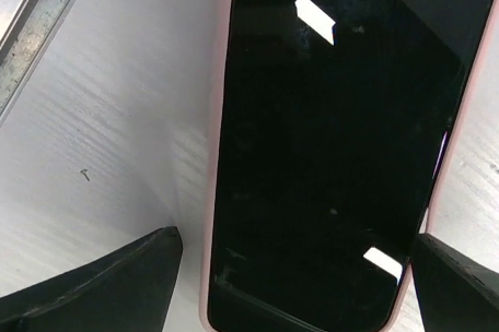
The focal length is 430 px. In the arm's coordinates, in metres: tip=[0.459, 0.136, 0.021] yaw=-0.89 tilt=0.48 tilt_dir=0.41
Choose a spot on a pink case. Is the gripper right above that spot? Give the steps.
Pink case: at (215, 159)
Spot straight below the gripper: (294, 241)
Offset right in the picture ≈ -0.024 m
Offset up in the picture ≈ 0.030 m
Picture right, in the arm's axes = (cos(yaw), sin(yaw)) = (cos(-0.89), sin(-0.89)) = (0.629, -0.777)
Picture up, in the arm's axes = (-sin(yaw), cos(yaw)) = (0.777, 0.629)
Move = offset right × picture right + offset up × picture up = -0.024 × (0.629, -0.777) + 0.030 × (0.777, 0.629) = (0.008, 0.038) m
New position = tip + move = (0.459, 0.136) + (0.008, 0.038) = (0.467, 0.174) m
Distance to move = √(0.008² + 0.038²) = 0.039 m
Lined up (within 0.02 m)? 0.039 ≥ 0.02, so no
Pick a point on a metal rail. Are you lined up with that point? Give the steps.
Metal rail: at (16, 27)
Spot straight below the gripper: (294, 241)
Offset right in the picture ≈ -0.076 m
Offset up in the picture ≈ 0.069 m
Picture right, in the arm's axes = (cos(yaw), sin(yaw)) = (cos(-0.89), sin(-0.89)) = (0.629, -0.777)
Picture up, in the arm's axes = (-sin(yaw), cos(yaw)) = (0.777, 0.629)
Move = offset right × picture right + offset up × picture up = -0.076 × (0.629, -0.777) + 0.069 × (0.777, 0.629) = (0.006, 0.102) m
New position = tip + move = (0.459, 0.136) + (0.006, 0.102) = (0.465, 0.238) m
Distance to move = √(0.006² + 0.102²) = 0.102 m
Lined up (within 0.02 m)? 0.102 ≥ 0.02, so no
